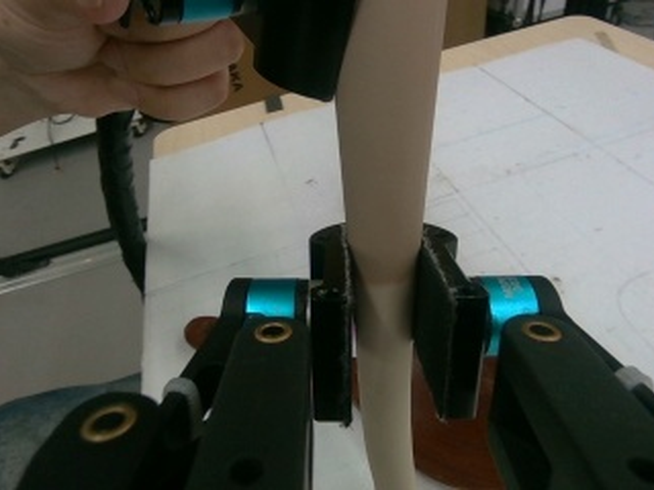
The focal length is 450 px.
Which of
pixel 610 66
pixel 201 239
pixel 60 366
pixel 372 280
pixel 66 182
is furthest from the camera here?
pixel 66 182

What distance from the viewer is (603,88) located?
421 mm

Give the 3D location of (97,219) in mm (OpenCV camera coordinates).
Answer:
(-800, -89, 1553)

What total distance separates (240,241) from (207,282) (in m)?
0.04

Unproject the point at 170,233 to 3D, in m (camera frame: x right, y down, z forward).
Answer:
(-0.129, -0.009, 0.370)

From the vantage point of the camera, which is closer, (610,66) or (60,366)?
(610,66)

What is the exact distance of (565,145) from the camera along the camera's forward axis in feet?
1.21

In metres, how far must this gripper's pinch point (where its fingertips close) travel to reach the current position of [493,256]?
0.21

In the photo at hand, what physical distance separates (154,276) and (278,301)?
285mm

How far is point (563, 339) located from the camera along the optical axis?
6.4cm

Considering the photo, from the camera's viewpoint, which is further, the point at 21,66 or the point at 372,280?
the point at 21,66

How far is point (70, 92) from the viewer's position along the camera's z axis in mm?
173

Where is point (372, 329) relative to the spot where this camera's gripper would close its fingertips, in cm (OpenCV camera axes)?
(-0.1, 1.2, -1.9)

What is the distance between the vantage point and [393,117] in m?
0.07

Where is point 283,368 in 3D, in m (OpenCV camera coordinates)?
(-0.006, 0.016, 0.059)

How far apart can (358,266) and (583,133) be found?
14.66 inches

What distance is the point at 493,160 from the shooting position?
14.57 inches

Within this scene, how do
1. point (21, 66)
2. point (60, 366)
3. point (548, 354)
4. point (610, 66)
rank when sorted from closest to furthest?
point (548, 354)
point (21, 66)
point (610, 66)
point (60, 366)

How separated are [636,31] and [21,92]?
2500 millimetres

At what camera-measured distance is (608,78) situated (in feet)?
1.43

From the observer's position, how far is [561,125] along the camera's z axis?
1.277 feet

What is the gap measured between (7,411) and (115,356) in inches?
33.24

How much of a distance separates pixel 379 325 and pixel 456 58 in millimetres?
544

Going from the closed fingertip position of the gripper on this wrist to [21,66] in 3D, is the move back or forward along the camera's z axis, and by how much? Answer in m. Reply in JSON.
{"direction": "forward", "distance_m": 0.050}

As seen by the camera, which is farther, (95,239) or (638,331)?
(95,239)

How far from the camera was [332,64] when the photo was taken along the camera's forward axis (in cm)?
7.0

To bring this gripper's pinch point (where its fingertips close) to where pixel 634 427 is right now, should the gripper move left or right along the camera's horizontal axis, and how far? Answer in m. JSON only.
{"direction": "right", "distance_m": 0.024}
